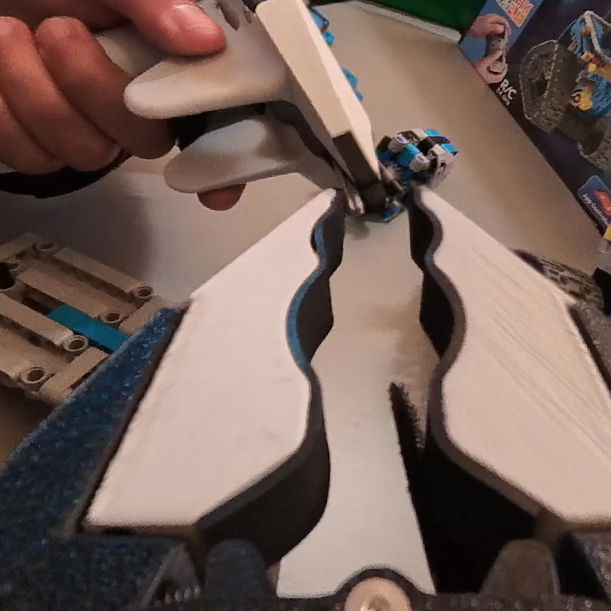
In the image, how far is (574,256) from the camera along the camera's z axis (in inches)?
17.35

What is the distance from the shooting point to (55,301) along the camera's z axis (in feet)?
0.74

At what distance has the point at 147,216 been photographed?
0.29m

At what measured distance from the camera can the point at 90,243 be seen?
0.27 m

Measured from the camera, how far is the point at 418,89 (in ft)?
1.60

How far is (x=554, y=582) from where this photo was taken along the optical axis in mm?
57

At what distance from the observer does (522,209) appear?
448 millimetres

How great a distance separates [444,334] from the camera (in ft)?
0.33

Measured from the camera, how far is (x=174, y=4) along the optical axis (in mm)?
170
